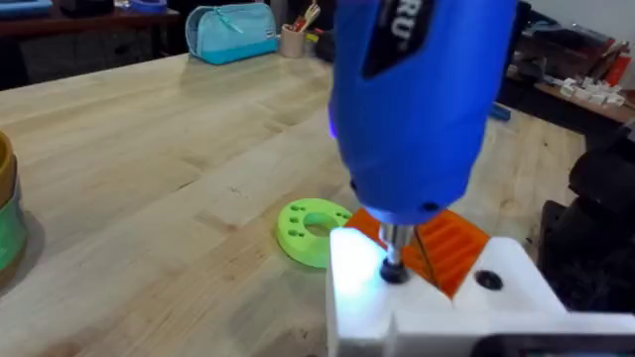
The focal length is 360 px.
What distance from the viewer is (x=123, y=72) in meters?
0.641

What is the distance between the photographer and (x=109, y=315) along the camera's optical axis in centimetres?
28.4

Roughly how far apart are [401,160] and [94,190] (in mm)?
391

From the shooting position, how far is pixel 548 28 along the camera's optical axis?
1469mm

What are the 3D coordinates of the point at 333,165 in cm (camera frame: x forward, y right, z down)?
(52.3, 2.8, -2.5)

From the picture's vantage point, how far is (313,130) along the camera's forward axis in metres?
0.598

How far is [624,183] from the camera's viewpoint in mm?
358

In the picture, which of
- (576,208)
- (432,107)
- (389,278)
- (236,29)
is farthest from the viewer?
(236,29)

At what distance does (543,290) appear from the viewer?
0.392 ft

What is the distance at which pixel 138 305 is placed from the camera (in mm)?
295

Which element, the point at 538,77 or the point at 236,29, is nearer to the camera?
the point at 236,29

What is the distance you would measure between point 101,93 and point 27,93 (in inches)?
3.70

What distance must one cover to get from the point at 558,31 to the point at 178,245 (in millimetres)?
1708

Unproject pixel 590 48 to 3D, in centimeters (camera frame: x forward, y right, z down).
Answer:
(146.4, 112.0, -54.4)

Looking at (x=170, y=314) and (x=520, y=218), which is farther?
(x=520, y=218)

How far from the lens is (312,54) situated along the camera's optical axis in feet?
3.031

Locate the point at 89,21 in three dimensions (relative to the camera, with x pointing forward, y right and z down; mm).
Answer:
(1188, -740, -529)

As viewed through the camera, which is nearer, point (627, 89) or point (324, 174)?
point (324, 174)

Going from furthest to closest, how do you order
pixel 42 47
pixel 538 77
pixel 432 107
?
pixel 42 47
pixel 538 77
pixel 432 107

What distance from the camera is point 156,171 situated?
1.435 feet

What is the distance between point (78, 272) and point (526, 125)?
0.863 meters

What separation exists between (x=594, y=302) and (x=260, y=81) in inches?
24.34

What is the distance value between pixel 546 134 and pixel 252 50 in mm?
677
